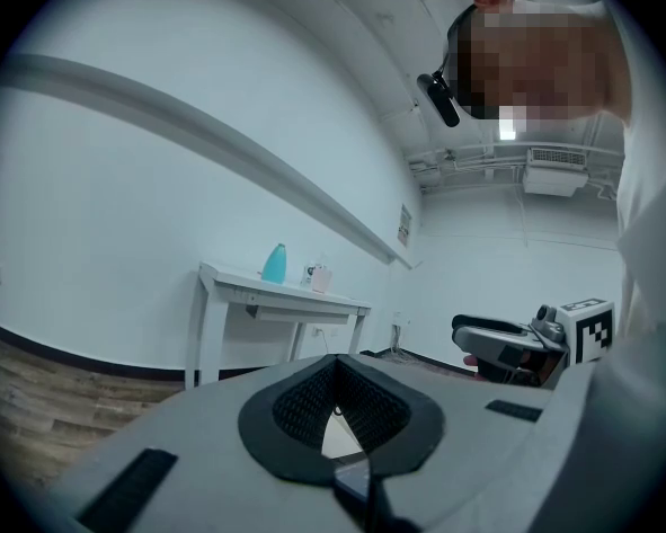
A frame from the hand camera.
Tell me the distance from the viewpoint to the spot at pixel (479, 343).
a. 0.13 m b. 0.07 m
a

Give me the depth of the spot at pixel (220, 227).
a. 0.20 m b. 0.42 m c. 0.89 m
c

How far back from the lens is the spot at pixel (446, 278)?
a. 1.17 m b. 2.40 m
b

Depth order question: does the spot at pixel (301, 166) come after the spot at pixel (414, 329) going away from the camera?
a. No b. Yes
a

